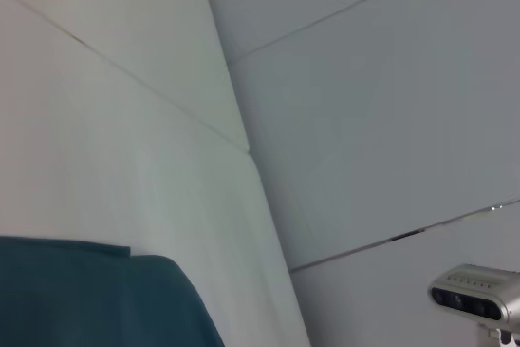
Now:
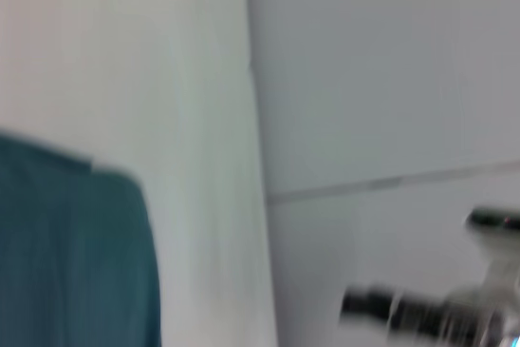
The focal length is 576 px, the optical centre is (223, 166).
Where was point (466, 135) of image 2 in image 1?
[469, 175]
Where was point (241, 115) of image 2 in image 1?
[247, 197]
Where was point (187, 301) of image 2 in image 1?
out of view
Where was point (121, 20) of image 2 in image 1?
[107, 154]
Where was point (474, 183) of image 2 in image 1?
[488, 220]
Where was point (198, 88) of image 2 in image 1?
[196, 188]
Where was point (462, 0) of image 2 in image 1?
[436, 48]
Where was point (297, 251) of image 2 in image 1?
[329, 318]
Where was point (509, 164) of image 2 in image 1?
[517, 197]
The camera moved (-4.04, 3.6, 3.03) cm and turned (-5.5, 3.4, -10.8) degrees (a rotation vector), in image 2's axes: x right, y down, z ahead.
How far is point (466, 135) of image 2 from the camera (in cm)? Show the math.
Same point in image 1: (469, 175)
Lens distortion: small
With the camera's turn undone = (469, 175) rotated by (5.5, -3.4, 10.8) degrees = (429, 162)
Parallax in x = 429 - 466 = -37 px
Pixels from centre = 429 - 223 = 206 px
Depth = (focal length · move right - pixels from centre · move ahead) / parallax = (576 · (-4.04) - 206 · 3.03) / (-37) = (-2327.04 - 624.18) / (-37) = -2951.22 / (-37) = 79.8 cm
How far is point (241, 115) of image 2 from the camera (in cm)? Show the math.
Same point in image 1: (247, 197)
Lens distortion: small
With the camera's turn undone = (247, 197) rotated by (5.5, -3.4, 10.8) degrees = (212, 143)
Parallax in x = 212 - 241 = -29 px
Pixels from centre = 212 - 223 = -11 px
Depth = (focal length · move right - pixels from centre · move ahead) / parallax = (576 · (-4.04) - (-11) · 3.03) / (-29) = (-2327.04 - (-33.33)) / (-29) = -2293.71 / (-29) = 79.1 cm
